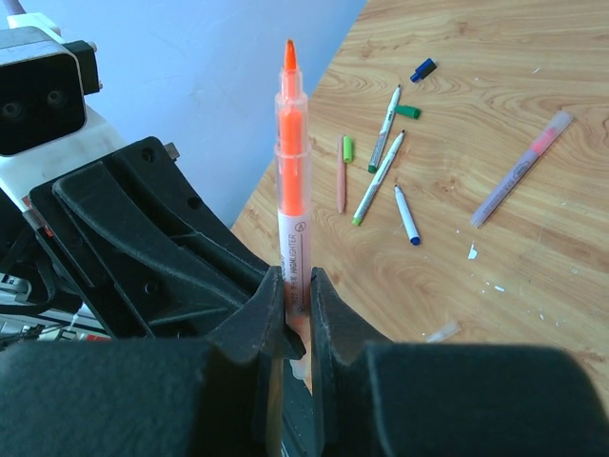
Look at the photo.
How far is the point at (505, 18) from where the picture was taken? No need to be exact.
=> Roughly 412 mm
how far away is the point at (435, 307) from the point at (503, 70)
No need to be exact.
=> Roughly 258 mm
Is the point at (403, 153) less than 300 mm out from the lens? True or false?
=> False
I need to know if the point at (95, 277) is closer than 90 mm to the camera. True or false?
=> False
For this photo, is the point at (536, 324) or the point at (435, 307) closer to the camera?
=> The point at (536, 324)
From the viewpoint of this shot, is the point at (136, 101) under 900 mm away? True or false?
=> True
